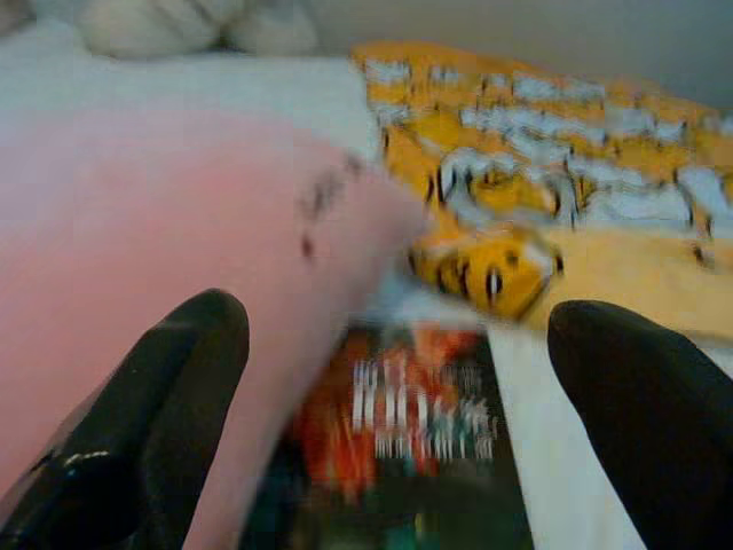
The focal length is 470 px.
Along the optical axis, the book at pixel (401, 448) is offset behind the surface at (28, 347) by 4 in.
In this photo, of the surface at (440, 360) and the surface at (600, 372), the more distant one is the surface at (440, 360).
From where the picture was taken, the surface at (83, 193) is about 8 in away.
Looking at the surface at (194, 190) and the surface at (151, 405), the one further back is the surface at (194, 190).
